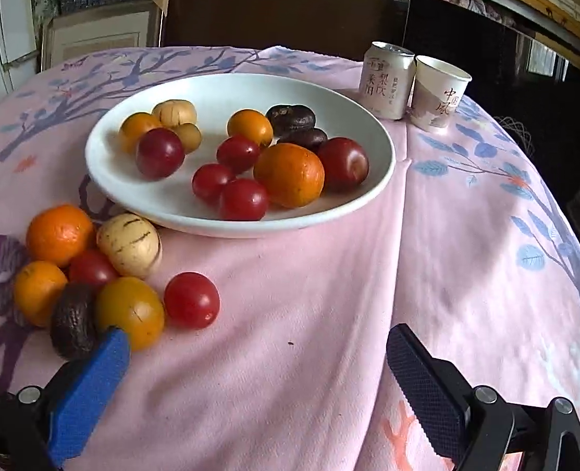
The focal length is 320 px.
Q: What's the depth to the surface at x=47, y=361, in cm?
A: about 12.9 cm
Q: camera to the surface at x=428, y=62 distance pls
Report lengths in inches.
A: about 13.2 in
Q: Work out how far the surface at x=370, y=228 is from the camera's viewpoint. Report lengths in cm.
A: about 22.8 cm
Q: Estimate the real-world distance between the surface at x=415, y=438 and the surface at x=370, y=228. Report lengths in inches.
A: about 5.7 in
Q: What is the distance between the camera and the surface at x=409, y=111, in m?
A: about 0.371 m
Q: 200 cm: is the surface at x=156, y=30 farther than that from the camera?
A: no
